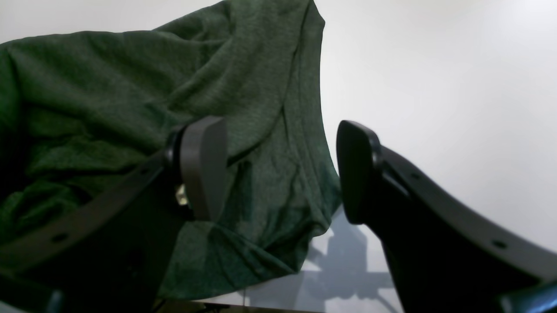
Question: What's the distance to the point at column 287, row 44 from the camera position?
[A] 0.116 metres [B] 0.194 metres [C] 0.323 metres
Answer: B

Question: Checking: how far is the point at column 253, row 244 from my camera right now?
[A] 0.091 metres [B] 0.193 metres
Answer: B

Question: What is the Euclidean distance between the point at column 136, row 55 and the point at column 443, row 181?
[A] 0.184 metres [B] 0.276 metres [C] 0.416 metres [D] 0.122 metres
Answer: B

Question: 0.1 metres — is the point at column 443, row 181 closer than that to the camera?
[A] Yes [B] No
Answer: B

